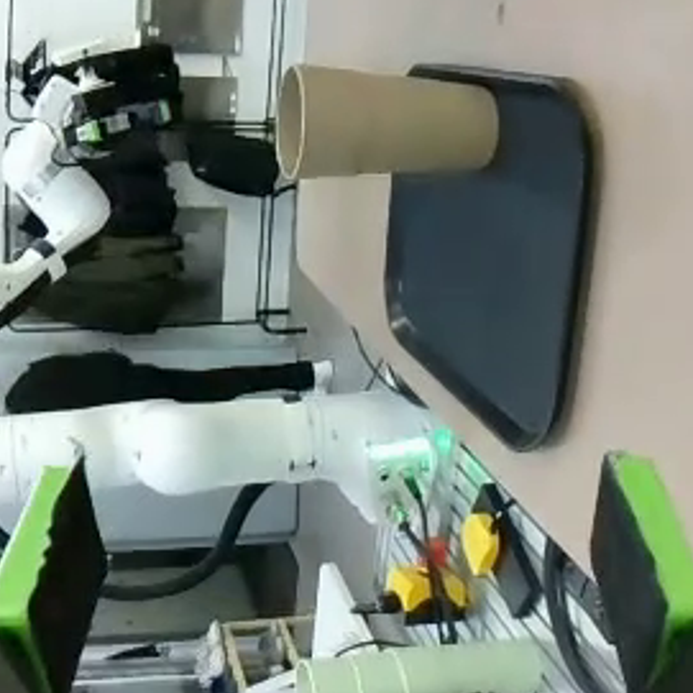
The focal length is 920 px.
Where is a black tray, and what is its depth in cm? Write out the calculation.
Location: (489, 244)
Edges: (468, 407), (508, 74)
Apparent span = sqrt((508 - 468)^2 + (407 - 74)^2) = 335 px
Real span: about 26.5 cm
Distance from the camera = focal length * real span / apparent span = 920 * 26.5 / 335 = 72.8 cm
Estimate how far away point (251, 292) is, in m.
4.867
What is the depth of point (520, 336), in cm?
66.2
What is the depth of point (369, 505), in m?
1.165
